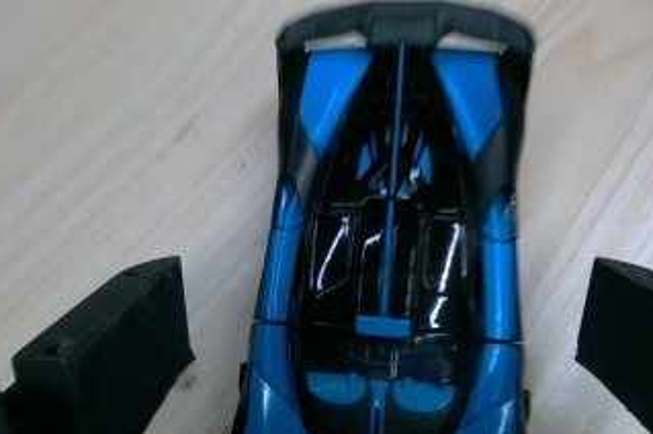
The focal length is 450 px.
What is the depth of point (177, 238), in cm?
14.4
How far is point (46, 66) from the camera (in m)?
0.171
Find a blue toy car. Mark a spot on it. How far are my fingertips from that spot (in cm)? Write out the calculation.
Where the fingertips would meet: at (381, 275), depth ≈ 11.4 cm
Blue toy car: at (381, 404), depth ≈ 9.6 cm
Forward = object depth − fingertip depth = 9.6 − 11.4 = -1.8 cm
Right of the fingertips ≈ -0.1 cm
Down from the fingertips ≈ 2.7 cm
Distance = √(forward² + right² + down²) = √((-1.8)² + (-0.1)² + 2.7²) = 3.2 cm
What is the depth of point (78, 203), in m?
0.152
